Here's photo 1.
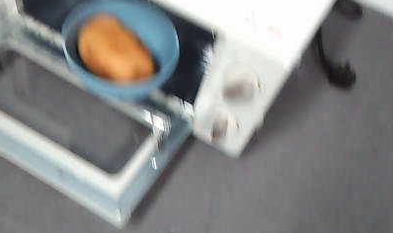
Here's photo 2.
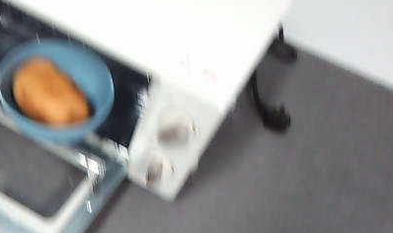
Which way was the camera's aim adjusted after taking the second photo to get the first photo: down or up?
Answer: Down.
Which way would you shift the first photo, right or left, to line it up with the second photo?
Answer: Left.
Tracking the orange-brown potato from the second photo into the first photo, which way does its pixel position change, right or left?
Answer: Right.
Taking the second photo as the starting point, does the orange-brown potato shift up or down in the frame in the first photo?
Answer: Up.
